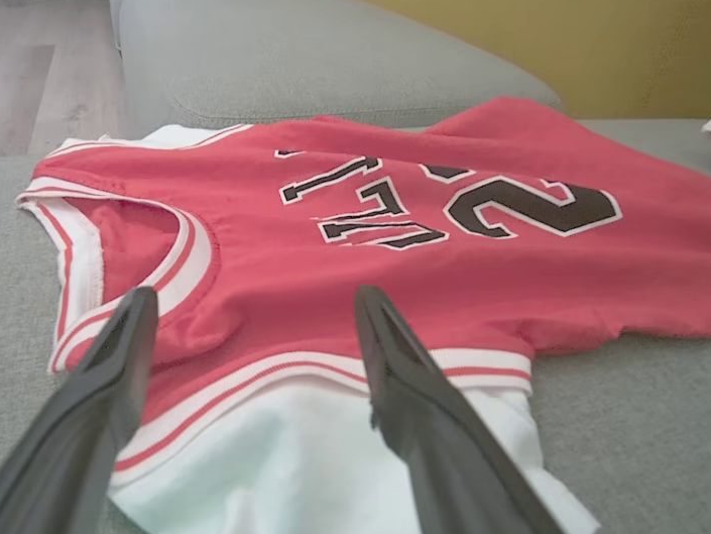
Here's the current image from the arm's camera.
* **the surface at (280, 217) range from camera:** 0.247 m
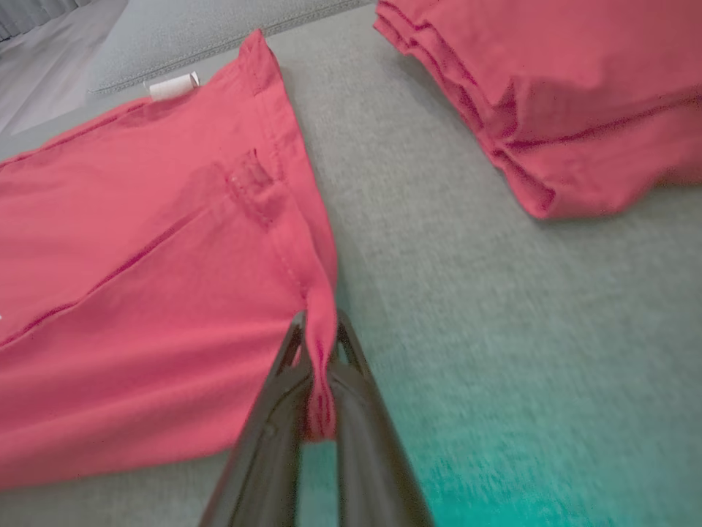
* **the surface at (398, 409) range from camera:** 0.096 m
